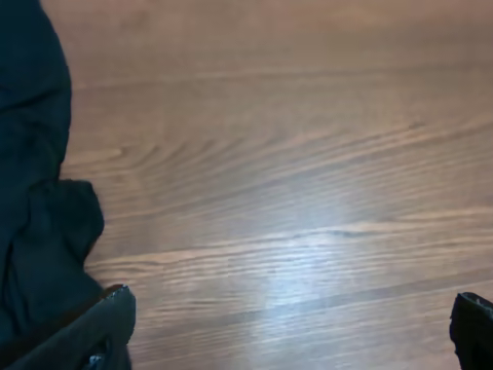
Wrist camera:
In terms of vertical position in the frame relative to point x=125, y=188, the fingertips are further down.
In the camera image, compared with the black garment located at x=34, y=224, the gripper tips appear lower.
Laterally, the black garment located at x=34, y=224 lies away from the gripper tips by 23.4 centimetres to the left.
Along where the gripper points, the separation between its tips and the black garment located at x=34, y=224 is 18.0 centimetres.
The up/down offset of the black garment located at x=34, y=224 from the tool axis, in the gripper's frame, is 9.0 centimetres down.
